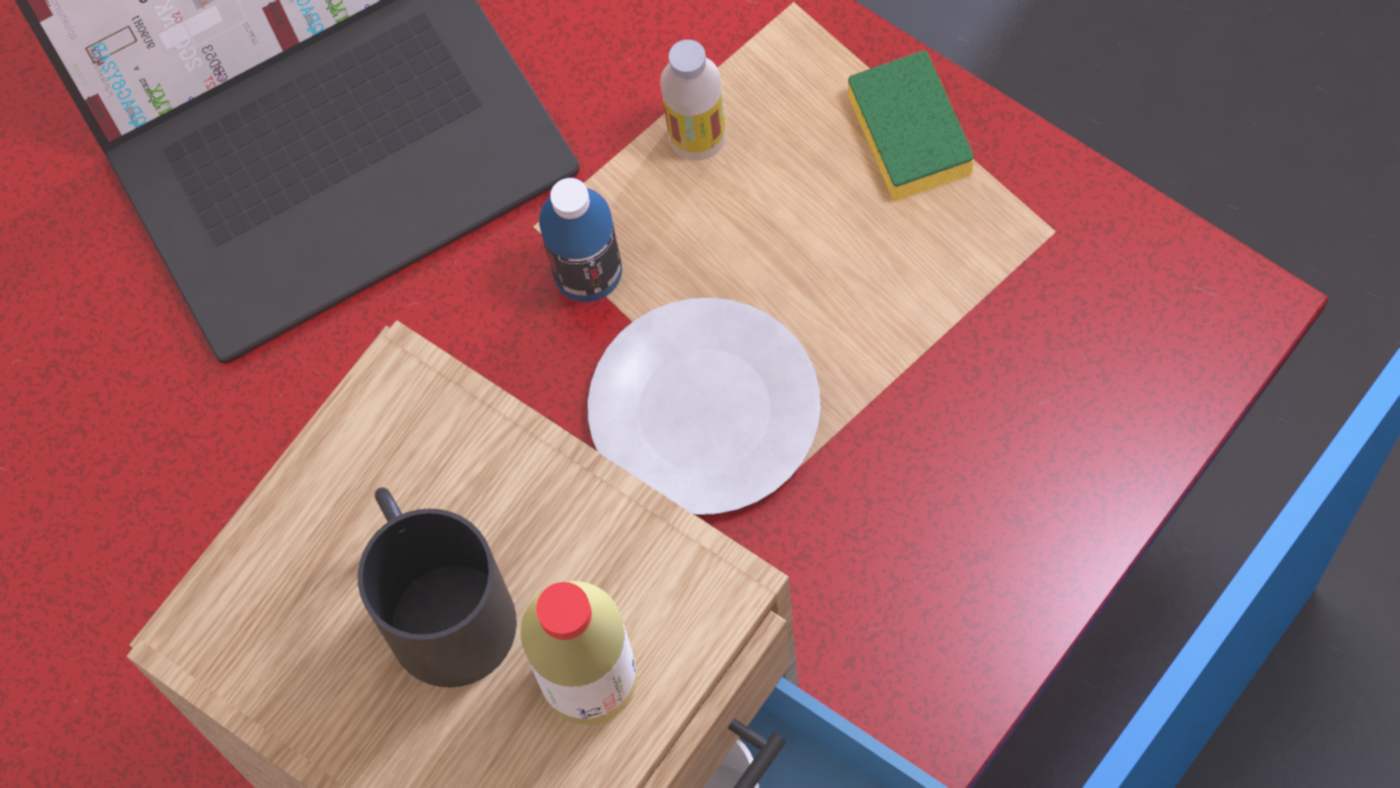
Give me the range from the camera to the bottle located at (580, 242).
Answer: 206 cm
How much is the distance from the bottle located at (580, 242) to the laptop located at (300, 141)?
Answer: 32 cm
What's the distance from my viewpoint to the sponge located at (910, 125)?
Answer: 217 cm
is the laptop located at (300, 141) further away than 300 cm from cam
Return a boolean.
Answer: False
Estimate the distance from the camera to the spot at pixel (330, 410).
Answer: 161 cm
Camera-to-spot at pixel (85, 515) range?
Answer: 212 cm
